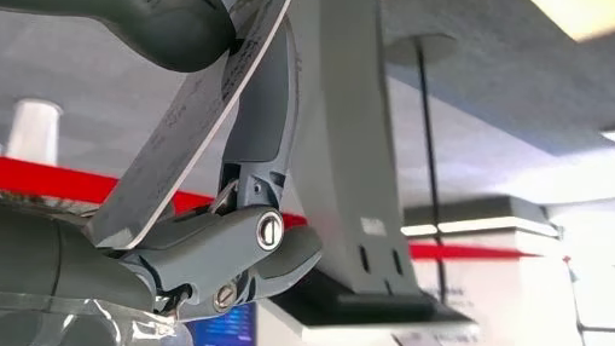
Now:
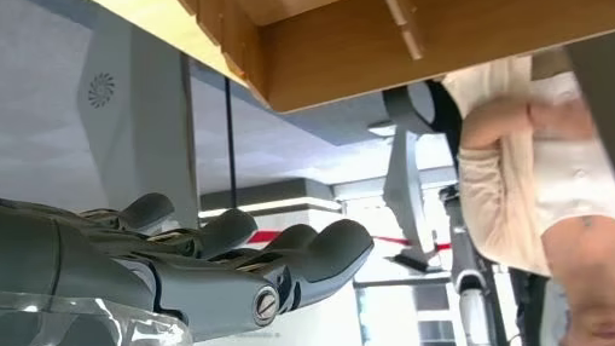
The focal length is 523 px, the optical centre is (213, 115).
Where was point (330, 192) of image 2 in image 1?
[542, 214]
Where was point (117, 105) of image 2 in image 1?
[307, 82]
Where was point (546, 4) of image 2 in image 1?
out of view
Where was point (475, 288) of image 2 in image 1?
out of view
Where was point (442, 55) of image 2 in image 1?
out of view
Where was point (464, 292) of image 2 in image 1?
out of view
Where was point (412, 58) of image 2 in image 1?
out of view
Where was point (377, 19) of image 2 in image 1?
out of view
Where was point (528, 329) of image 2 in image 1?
out of view
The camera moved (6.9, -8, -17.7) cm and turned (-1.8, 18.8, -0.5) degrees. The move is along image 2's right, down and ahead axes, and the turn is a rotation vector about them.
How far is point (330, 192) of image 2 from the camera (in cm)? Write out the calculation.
Match in image 1: (542, 214)
Lens distortion: small
With the camera's turn undone = (542, 214) rotated by (1.8, -18.8, 0.5) degrees = (336, 187)
Parallax in x = 336 - 330 = 6 px, too small to triangulate
Depth: about 635.4 cm
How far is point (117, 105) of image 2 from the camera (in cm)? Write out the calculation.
Match in image 1: (307, 82)
Lens distortion: small
With the camera's turn undone = (307, 82) rotated by (1.8, -18.8, 0.5) degrees = (134, 66)
Parallax in y = 66 - 105 = -39 px
Pixels from centre = 66 - 115 = -49 px
Depth = (focal length * move down - pixels from centre * move ahead) / parallax = (523 * (-8) - (-49) * (-17.7)) / (-39) = (-4184 - 867.3) / (-39) = -5051.3 / (-39) = 129.5 cm
